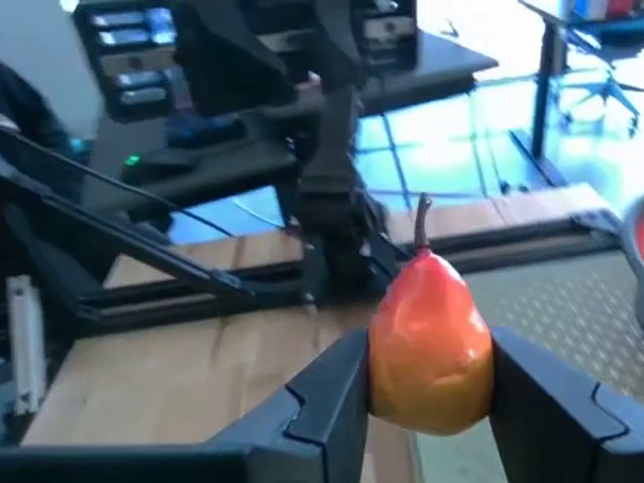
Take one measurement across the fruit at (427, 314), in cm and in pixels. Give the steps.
Physical span ≈ 2.1 cm
Edges: (373, 316), (478, 313)
Apparent span = √((478 - 373)² + (316 - 313)²) = 105 px
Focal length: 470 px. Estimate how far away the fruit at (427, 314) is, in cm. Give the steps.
Depth = focal length · physical span / apparent span = 470 · 2.1 / 105 = 9.4 cm
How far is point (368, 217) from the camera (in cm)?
56.8
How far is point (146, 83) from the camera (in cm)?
24.3
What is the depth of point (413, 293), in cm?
9.8
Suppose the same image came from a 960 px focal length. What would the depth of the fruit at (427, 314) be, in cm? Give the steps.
Depth = focal length · physical span / apparent span = 960 · 2.1 / 105 = 19.2 cm
